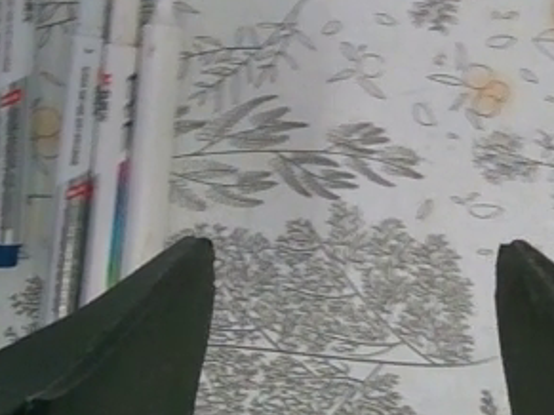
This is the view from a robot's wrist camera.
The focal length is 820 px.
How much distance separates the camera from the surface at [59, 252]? 26.7 cm
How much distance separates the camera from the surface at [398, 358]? 28.0 cm
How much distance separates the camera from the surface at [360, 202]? 27.3 cm
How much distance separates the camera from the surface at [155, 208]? 26.6 cm
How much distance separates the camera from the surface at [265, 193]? 27.3 cm
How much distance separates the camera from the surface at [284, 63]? 26.8 cm
